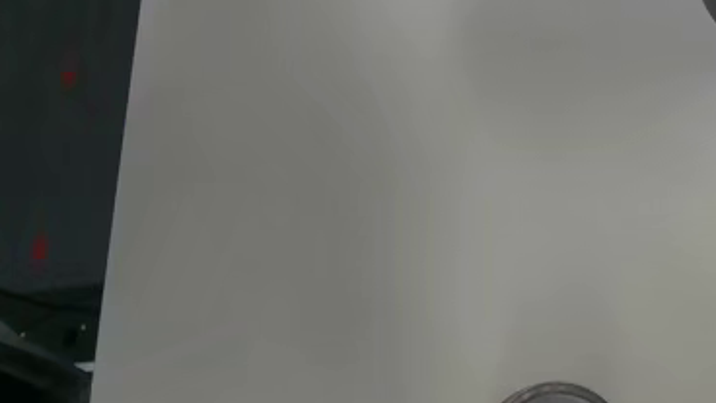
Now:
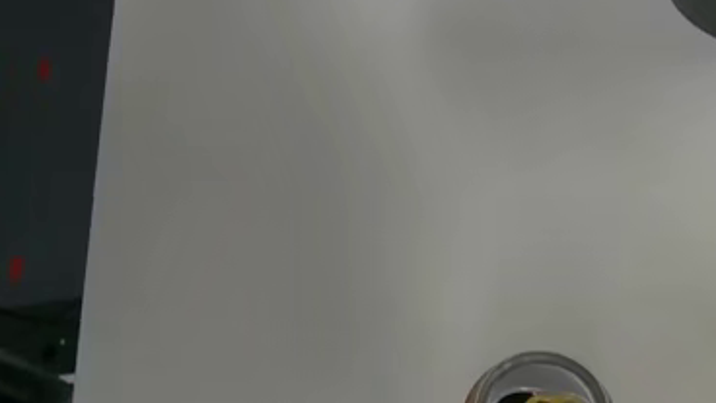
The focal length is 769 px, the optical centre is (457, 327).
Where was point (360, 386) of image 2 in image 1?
[377, 399]
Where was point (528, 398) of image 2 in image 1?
out of view
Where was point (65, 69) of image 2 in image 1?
[93, 51]
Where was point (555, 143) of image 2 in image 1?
[583, 154]
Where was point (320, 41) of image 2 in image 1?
[347, 42]
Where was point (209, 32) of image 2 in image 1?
[235, 29]
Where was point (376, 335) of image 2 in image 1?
[394, 348]
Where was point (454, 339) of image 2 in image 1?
[473, 354]
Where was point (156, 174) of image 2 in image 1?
[178, 174]
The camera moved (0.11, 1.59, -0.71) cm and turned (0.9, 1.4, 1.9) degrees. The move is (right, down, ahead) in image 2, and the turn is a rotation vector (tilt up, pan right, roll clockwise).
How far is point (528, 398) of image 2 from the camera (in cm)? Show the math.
Match in image 1: out of view, so can't triangulate
Estimated depth ≈ 31.4 cm
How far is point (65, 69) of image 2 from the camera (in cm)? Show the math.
Match in image 1: (93, 51)
Lens distortion: small
Without the rotation = (93, 51) rotated by (-0.9, -1.4, -1.9) degrees = (63, 74)
Shift in y = 74 - 69 = 5 px, too small to triangulate
Estimated depth ≈ 172.5 cm
